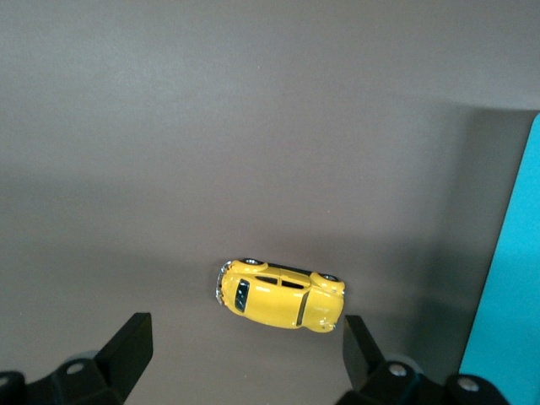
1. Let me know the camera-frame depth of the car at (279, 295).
approximately 259 millimetres
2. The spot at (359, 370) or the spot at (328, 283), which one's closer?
the spot at (359, 370)
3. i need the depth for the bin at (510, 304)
approximately 249 millimetres
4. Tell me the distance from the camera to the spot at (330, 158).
approximately 277 millimetres
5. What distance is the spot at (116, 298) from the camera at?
approximately 299 millimetres
